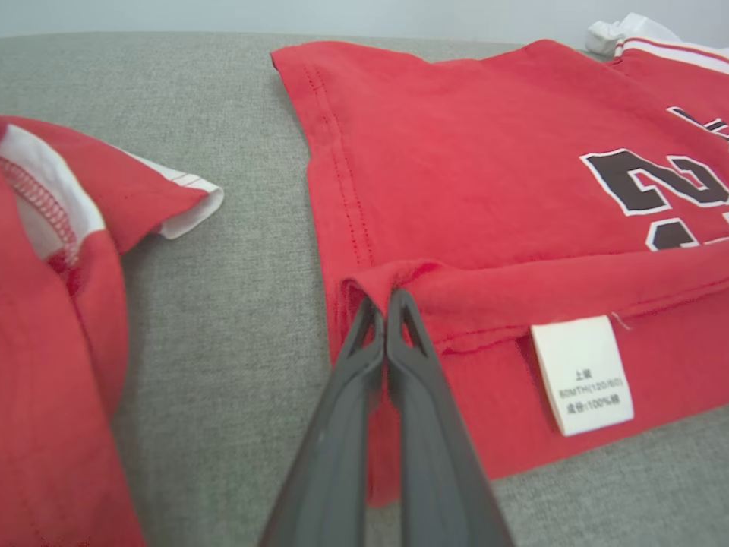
Give the depth of the spot at pixel <231, 370> relative to the camera.
(a) 9 in
(b) 4 in
Answer: b
Give the depth of the white label seen at <582, 371> relative to the camera.
(a) 2 in
(b) 6 in
(c) 4 in
(d) 3 in
Answer: c
Give the depth of the spot at pixel <58, 278> relative to the camera.
(a) 8 in
(b) 4 in
(c) 2 in
(d) 17 in
Answer: b
Give the depth of the spot at pixel <40, 54> relative to the camera.
(a) 8 in
(b) 5 in
Answer: a
Give the depth of the spot at pixel <597, 39> relative to the camera.
(a) 5 in
(b) 11 in
(c) 3 in
Answer: b
